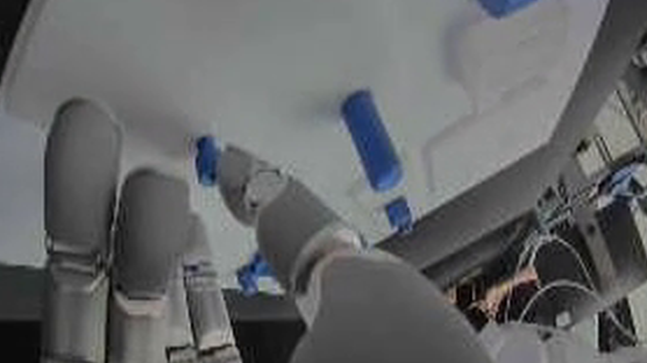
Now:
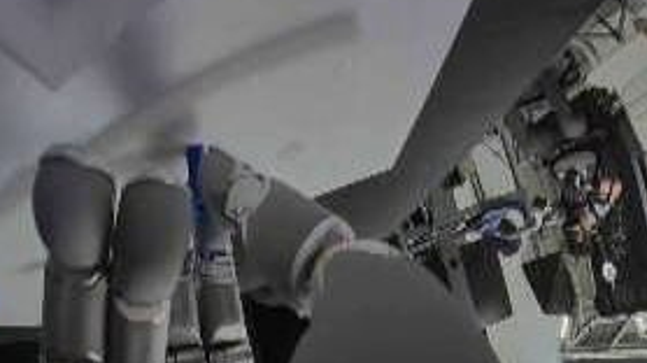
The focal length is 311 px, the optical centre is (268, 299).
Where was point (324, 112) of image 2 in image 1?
[524, 118]
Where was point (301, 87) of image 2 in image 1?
[520, 108]
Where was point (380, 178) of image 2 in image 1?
[532, 156]
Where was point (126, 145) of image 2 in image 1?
[447, 142]
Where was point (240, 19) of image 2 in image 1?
[509, 85]
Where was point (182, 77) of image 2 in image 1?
[483, 110]
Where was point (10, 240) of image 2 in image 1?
[353, 204]
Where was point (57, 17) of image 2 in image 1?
[461, 86]
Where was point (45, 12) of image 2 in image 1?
[459, 84]
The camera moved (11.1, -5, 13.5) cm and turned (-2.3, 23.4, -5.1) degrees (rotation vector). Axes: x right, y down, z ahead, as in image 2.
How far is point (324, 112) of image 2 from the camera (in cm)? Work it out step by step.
In image 1: (524, 118)
Lens distortion: too large to triangulate
Depth by eye ≈ 13.8 cm
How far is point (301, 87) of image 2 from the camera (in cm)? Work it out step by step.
In image 1: (520, 108)
Lens distortion: too large to triangulate
Depth by eye ≈ 11.5 cm
